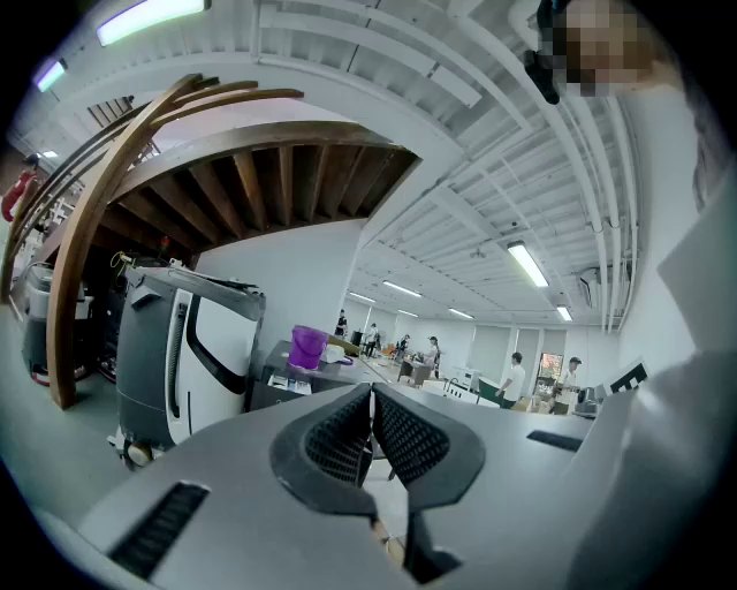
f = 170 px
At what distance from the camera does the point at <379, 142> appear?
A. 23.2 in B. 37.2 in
B
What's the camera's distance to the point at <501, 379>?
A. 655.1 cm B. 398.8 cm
B
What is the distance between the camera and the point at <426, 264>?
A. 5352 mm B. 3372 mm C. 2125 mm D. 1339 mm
B
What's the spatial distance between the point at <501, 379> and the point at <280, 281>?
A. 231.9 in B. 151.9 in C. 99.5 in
A
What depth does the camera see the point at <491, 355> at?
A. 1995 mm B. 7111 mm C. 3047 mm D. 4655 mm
D
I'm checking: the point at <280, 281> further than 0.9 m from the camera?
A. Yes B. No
A
